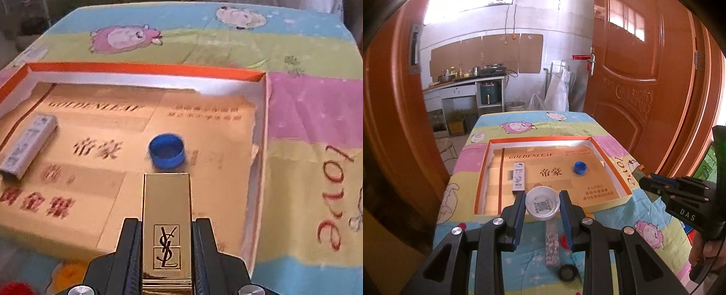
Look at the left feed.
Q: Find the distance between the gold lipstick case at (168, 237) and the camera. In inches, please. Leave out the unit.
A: 4.3
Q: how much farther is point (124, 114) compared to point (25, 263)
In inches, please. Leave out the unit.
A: 4.9
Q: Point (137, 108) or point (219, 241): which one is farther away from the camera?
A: point (137, 108)
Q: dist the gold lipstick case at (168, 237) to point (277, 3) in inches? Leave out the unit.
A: 54.6
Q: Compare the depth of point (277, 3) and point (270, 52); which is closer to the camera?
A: point (270, 52)
